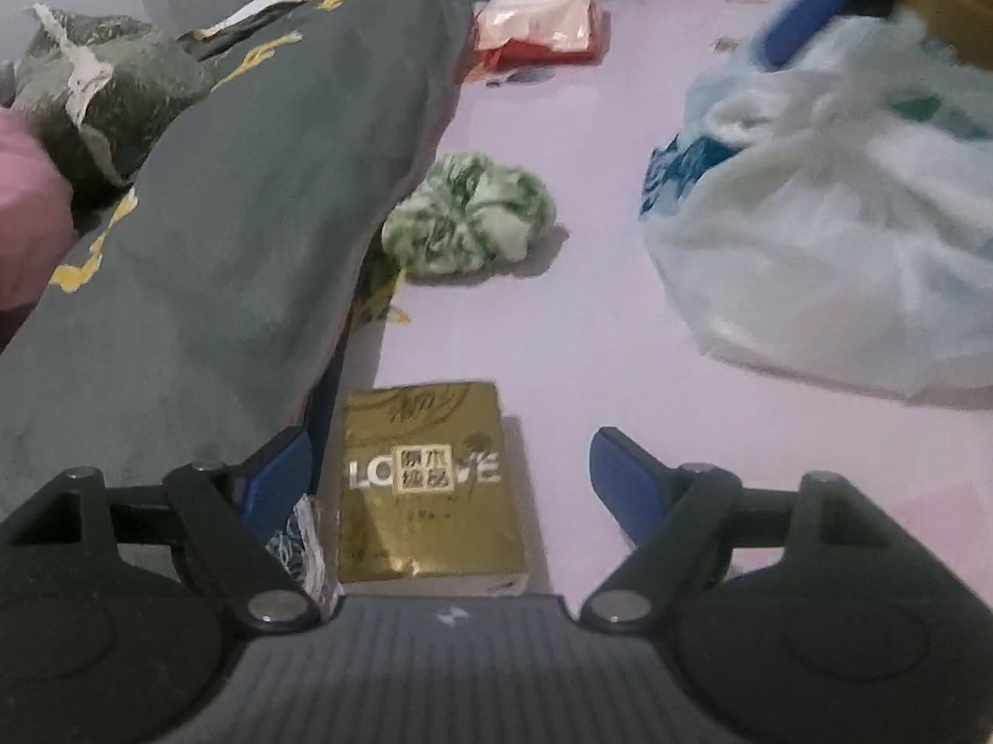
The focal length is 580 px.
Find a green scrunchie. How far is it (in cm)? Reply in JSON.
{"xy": [477, 212], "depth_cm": 27.5}
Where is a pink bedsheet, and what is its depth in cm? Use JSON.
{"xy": [581, 345], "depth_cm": 24.0}
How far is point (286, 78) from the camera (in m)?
0.340
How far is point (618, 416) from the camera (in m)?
0.210
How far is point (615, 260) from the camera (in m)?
0.275
